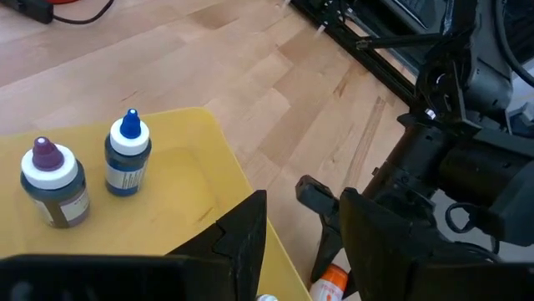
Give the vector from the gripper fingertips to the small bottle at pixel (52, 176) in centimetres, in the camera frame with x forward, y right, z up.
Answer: (6.0, -14.7, 0.5)
